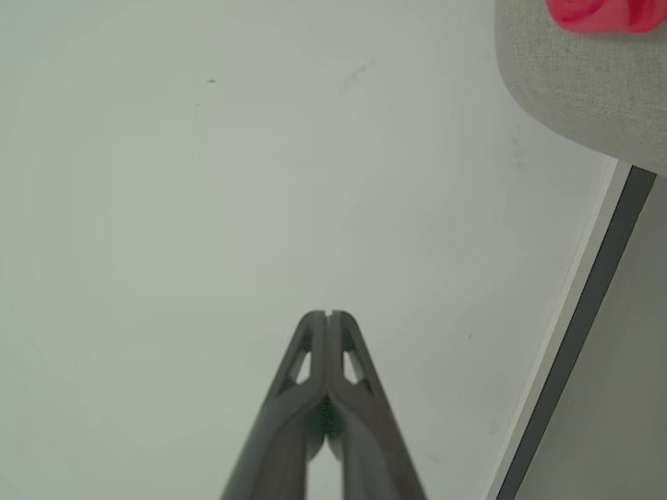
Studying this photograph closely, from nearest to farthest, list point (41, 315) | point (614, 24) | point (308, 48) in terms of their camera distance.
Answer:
point (614, 24) < point (308, 48) < point (41, 315)

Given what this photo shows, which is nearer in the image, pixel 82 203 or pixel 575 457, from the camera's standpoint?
pixel 82 203

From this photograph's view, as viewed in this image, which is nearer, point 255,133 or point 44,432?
point 255,133

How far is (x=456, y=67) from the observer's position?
55.3cm

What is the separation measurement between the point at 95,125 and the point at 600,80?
527mm

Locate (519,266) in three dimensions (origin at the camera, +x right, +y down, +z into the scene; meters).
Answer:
(0.272, 0.024, 0.661)

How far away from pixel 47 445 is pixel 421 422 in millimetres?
649

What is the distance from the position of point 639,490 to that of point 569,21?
2.056ft

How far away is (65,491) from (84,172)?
0.60 metres

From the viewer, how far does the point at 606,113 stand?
0.898 feet

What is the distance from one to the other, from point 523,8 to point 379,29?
22.7 centimetres

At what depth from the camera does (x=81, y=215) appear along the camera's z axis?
587mm

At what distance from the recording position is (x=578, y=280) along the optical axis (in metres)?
0.67

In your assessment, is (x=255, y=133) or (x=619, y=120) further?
(x=255, y=133)

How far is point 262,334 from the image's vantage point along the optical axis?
0.67 meters

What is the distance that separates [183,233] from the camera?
607 mm

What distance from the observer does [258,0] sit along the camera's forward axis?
512 mm

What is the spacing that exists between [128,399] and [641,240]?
0.82 m

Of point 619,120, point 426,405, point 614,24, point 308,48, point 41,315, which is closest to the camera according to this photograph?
point 614,24

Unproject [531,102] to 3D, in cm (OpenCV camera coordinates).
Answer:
(15.6, -11.6, 36.6)

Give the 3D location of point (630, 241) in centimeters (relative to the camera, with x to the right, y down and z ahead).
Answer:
(43.5, -1.3, 65.6)

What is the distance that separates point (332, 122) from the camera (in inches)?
22.29

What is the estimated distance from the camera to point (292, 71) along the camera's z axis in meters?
0.54
